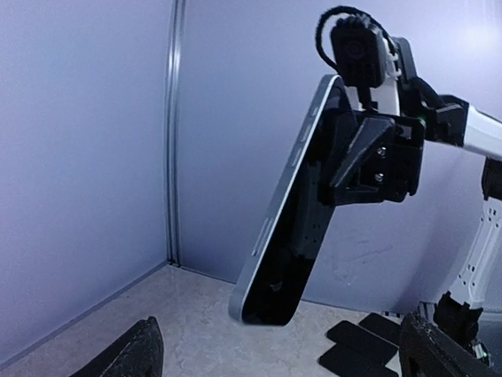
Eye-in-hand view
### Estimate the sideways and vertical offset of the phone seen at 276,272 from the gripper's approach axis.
left by 0.1 cm, down by 2.6 cm

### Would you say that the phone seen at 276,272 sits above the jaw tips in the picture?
yes

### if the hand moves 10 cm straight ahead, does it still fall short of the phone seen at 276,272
no

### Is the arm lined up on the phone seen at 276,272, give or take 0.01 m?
no

